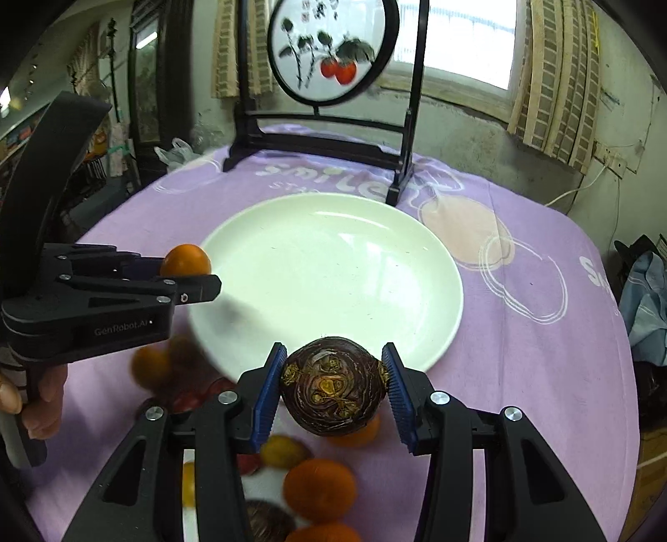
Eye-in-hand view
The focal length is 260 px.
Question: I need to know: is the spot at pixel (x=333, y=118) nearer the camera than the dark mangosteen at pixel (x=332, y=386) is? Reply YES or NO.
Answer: NO.

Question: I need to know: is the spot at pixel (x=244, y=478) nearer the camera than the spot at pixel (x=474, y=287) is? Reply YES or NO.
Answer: YES.

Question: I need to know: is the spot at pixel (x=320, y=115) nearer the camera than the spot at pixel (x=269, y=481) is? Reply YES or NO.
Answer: NO.

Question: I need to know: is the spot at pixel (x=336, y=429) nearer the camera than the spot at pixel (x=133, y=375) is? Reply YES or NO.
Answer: YES.

